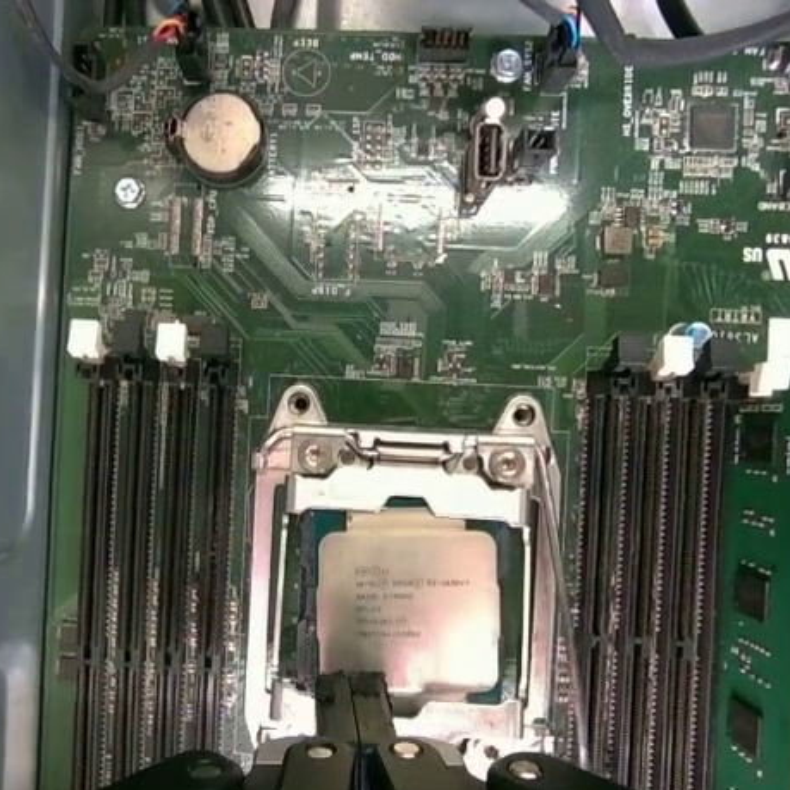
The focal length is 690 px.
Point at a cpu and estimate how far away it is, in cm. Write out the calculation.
Location: (408, 601)
Opposite edges: (407, 512), (407, 697)
Span in pixels = 697 - 512 = 185 px
Actual span: about 4.4 cm
Depth = focal length * actual span / span in pixels = 690 * 4.4 / 185 = 16.4 cm
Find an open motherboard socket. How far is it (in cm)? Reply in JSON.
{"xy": [277, 568], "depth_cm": 17.0}
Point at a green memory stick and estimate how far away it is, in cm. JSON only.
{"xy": [759, 584], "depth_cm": 14.8}
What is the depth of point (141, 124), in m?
0.175
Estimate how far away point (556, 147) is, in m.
0.163
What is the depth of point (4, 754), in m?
0.166
